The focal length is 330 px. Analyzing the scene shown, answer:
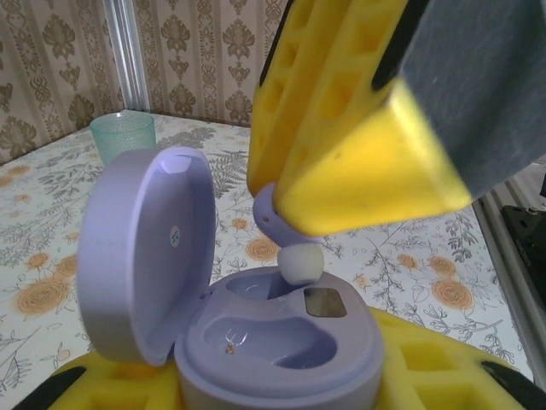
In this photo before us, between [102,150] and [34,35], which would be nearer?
[102,150]

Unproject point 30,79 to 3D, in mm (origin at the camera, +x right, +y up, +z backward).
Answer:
(-412, 211, -552)

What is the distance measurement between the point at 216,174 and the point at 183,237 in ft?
1.444

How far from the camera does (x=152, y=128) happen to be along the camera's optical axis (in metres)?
0.429

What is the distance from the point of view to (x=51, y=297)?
1.018 feet

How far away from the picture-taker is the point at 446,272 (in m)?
0.362

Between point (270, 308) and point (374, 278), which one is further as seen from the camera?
point (374, 278)

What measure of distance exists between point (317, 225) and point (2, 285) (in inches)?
14.74

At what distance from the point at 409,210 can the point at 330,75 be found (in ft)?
0.106

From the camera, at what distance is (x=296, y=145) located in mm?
73

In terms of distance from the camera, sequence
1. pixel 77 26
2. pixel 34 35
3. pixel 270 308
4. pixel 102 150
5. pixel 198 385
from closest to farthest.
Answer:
pixel 198 385
pixel 270 308
pixel 102 150
pixel 34 35
pixel 77 26

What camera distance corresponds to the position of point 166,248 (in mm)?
77

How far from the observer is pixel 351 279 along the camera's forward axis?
0.347 meters

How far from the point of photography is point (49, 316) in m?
0.293

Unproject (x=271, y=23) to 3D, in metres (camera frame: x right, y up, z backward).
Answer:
(-0.008, 0.345, -0.626)

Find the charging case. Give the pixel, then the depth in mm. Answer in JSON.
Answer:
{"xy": [281, 342], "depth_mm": 65}

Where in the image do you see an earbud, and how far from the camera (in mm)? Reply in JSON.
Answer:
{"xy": [299, 260], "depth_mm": 85}

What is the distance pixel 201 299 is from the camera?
7.8 cm

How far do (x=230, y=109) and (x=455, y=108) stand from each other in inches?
28.58
